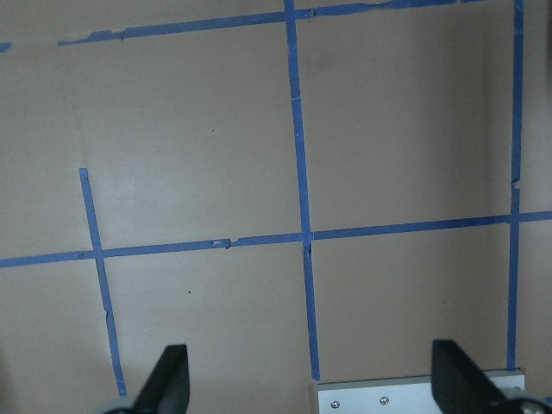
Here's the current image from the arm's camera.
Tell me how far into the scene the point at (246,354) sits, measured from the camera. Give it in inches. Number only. 19.6
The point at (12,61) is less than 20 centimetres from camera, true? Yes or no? No
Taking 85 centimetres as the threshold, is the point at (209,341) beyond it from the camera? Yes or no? No
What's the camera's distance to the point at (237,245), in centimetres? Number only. 47.1
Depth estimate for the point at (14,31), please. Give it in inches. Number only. 16.9
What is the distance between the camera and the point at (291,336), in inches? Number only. 19.4
